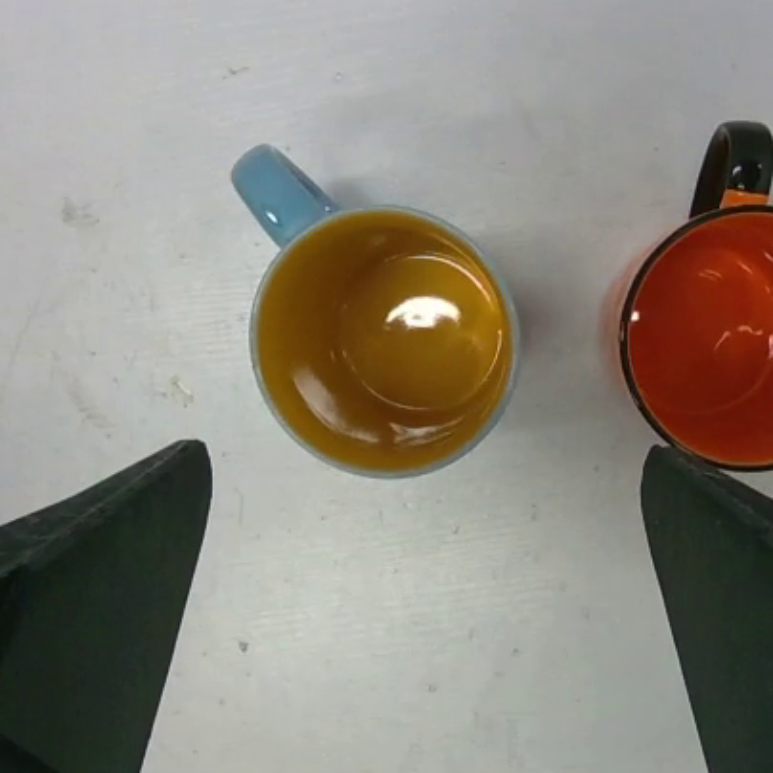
i wonder if the mug at (381, 326) is wider than 4.1 cm
Options: No | Yes
Answer: Yes
please estimate depth for the mug at (381, 326)
Options: 34.1 cm | 58.2 cm
Answer: 34.1 cm
